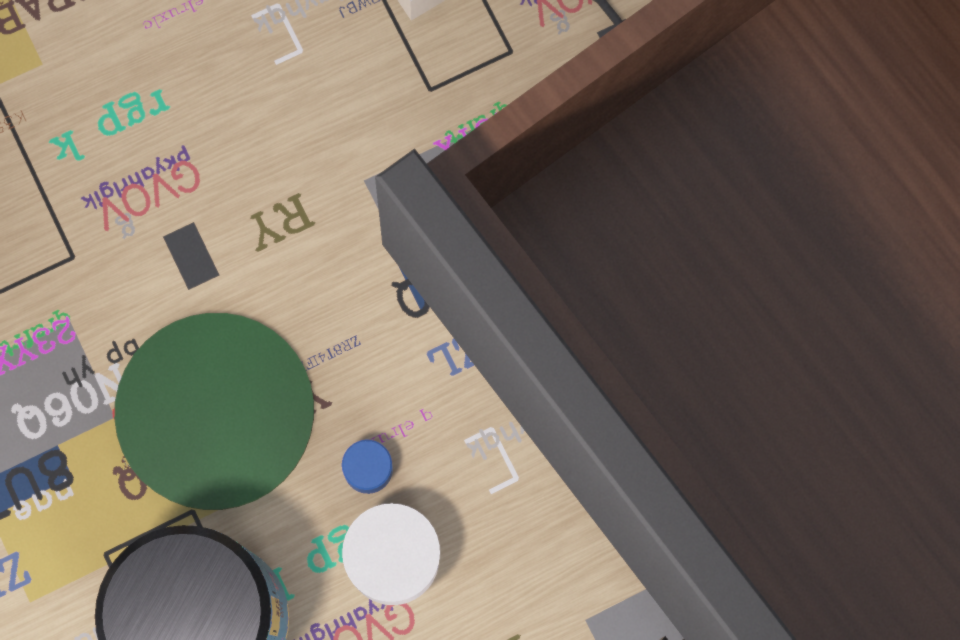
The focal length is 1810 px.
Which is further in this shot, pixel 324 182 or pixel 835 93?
pixel 324 182

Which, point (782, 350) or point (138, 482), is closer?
point (782, 350)

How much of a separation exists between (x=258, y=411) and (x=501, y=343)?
46.3cm

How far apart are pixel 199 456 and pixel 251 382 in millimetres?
44

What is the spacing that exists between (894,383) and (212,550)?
35.5 centimetres

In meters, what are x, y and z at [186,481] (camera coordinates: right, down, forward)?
(-0.142, 0.078, 0.874)

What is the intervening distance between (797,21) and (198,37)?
1.528 feet

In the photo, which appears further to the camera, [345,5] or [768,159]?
[345,5]

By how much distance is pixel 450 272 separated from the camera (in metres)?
0.433

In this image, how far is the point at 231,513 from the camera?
2.872ft

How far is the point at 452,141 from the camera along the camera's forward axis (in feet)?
2.999

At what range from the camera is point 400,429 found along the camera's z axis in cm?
88.5

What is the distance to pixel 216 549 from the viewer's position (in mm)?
763

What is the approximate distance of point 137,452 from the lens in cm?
87.6

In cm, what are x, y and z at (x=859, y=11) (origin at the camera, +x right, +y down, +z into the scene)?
(11.0, -8.9, 52.4)

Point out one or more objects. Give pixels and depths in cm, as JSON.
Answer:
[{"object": "cylinder", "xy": [391, 554], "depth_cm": 82.9}]

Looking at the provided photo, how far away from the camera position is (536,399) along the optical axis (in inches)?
17.42

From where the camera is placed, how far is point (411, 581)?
82.7cm
